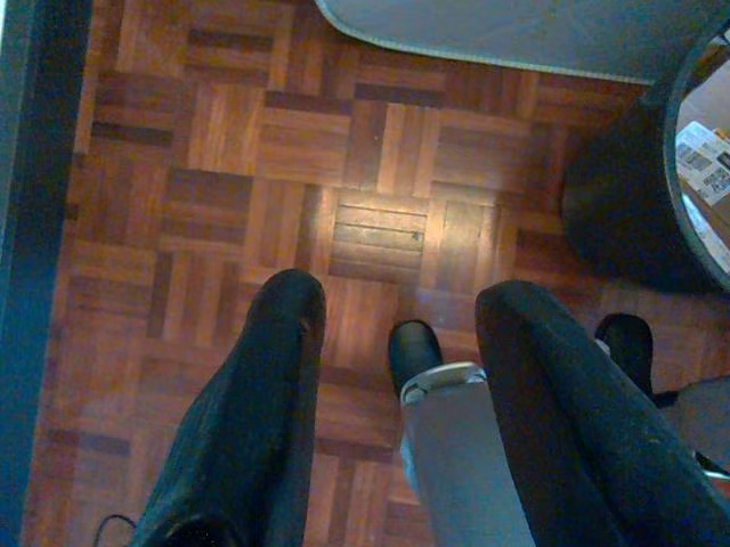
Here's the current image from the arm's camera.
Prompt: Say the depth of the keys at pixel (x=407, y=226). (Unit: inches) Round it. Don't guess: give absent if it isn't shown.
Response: absent

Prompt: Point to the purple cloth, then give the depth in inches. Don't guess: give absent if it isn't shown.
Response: absent

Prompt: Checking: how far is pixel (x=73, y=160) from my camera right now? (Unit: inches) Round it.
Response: 26 inches

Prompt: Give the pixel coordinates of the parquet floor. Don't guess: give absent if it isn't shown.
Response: (x=228, y=172)

